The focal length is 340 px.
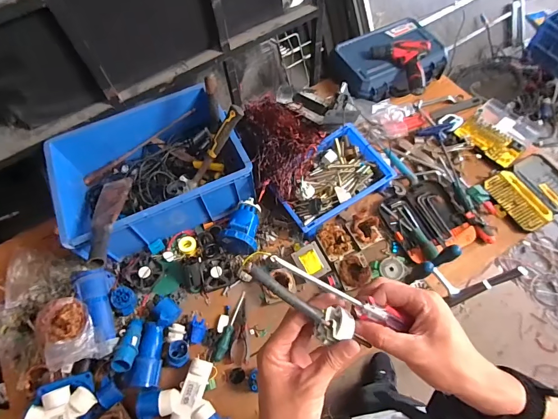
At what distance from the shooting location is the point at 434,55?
1.143 metres

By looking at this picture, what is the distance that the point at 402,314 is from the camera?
32.4cm

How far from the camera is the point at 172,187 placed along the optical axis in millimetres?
978

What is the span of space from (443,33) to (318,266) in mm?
2072

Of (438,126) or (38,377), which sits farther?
(438,126)

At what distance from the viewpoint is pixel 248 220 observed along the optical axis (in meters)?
0.896

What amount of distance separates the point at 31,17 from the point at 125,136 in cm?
39.1

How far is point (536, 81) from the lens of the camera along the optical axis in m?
2.108

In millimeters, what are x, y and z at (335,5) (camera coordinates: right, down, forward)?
(312, -1133, 1901)

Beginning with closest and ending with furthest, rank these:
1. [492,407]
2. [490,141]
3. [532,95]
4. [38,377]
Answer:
[492,407] < [38,377] < [490,141] < [532,95]

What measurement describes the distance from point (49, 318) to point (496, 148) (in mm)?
1308

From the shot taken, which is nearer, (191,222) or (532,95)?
(191,222)

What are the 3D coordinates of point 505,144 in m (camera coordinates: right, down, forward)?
(0.713, -0.203, 1.076)

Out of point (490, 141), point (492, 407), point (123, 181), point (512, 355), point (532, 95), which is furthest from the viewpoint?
point (532, 95)

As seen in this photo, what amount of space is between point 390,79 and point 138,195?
87.0cm

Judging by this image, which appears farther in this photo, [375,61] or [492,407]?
[375,61]

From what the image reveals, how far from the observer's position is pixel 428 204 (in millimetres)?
988

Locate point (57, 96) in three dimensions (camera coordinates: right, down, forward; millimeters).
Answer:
(-604, -307, 931)

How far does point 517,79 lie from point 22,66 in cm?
259.9

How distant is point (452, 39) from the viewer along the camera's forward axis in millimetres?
2213

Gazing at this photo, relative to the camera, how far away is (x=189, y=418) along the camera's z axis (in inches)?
29.07

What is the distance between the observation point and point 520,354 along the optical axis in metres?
1.451

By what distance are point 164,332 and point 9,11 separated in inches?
30.52
